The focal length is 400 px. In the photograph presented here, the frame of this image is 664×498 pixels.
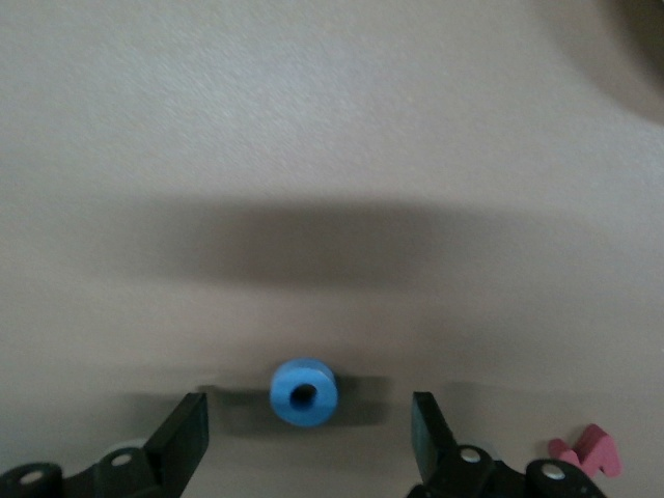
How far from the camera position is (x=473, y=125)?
0.144 m

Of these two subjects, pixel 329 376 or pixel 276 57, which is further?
pixel 329 376

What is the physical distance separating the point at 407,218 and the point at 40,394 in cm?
15.5

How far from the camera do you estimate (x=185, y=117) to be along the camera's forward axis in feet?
0.446

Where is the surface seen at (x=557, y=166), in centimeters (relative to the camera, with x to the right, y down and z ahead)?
(8.3, -3.3, 14.9)

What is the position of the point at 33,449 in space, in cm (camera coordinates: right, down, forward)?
(-11.9, 7.7, 15.7)

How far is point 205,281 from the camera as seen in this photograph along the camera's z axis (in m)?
0.149

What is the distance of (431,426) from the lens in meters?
0.125

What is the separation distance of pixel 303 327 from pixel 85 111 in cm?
10.6

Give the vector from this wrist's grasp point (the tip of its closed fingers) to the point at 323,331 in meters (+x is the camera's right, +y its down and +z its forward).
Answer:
(0.006, -0.032, -0.008)

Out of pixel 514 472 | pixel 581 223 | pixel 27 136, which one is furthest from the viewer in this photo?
pixel 581 223

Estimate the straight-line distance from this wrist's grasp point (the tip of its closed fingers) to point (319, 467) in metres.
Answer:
0.029

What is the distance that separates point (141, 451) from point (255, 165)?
0.095 metres

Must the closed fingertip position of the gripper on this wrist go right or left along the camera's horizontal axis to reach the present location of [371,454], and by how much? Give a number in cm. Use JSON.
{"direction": "right", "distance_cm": 2.6}

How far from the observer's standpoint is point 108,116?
134mm

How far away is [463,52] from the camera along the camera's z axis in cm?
13.8

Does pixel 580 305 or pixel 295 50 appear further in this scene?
pixel 580 305

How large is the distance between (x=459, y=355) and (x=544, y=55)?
0.116 metres

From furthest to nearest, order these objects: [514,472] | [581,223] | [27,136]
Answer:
[581,223], [27,136], [514,472]

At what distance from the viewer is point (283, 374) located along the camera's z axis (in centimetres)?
15.2

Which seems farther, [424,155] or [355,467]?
[355,467]

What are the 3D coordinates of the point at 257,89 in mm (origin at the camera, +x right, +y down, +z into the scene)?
(-26, -56, 136)

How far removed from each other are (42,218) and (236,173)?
0.229ft

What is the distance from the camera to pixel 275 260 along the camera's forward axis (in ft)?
0.489

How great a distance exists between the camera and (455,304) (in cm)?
15.8

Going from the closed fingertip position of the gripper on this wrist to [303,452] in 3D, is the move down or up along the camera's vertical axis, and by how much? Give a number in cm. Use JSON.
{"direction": "down", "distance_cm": 2.1}
